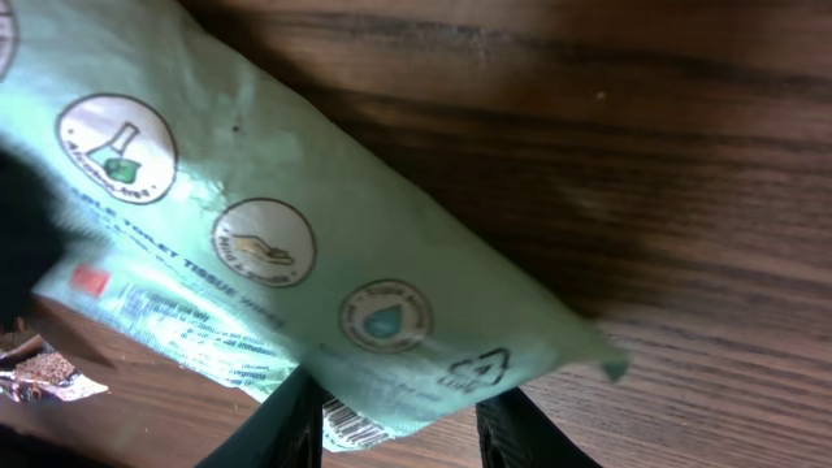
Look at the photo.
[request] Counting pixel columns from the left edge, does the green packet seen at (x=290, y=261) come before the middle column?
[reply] Yes.
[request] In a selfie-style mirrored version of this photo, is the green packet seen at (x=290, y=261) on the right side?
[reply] Yes.
